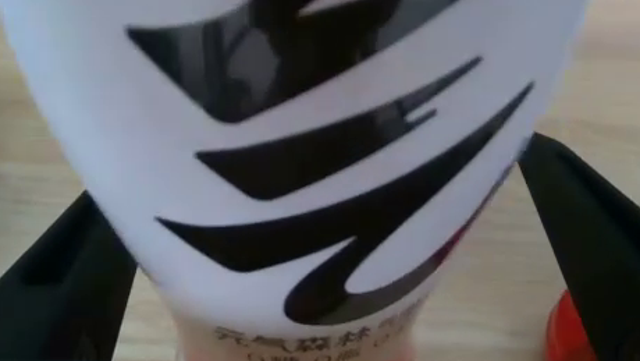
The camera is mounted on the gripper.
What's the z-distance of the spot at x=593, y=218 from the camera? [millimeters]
~92 millimeters

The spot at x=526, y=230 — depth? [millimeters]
~221 millimeters

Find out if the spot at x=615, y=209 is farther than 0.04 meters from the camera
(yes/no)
Yes

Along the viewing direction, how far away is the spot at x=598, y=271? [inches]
~3.6 inches

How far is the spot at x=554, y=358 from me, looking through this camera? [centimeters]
~16.0 centimeters

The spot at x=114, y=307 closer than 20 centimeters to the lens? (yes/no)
Yes

